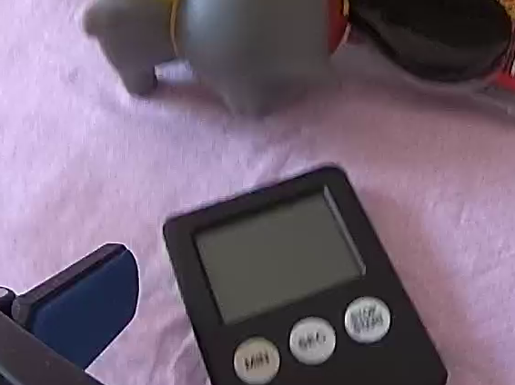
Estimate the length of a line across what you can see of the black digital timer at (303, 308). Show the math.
True size: about 5.2 cm
Endpoints: (198, 347), (397, 275)
Size in pixels = sqrt((397 - 198)^2 + (347 - 275)^2) = 212 px
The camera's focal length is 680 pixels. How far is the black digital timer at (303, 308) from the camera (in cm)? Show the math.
Depth = focal length * true size / size in pixels = 680 * 5.2 / 212 = 16.7 cm
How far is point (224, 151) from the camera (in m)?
0.20
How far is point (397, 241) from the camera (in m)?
0.18
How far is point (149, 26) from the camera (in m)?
0.18
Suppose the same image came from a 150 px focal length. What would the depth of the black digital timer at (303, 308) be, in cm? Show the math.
Depth = focal length * true size / size in pixels = 150 * 5.2 / 212 = 3.7 cm
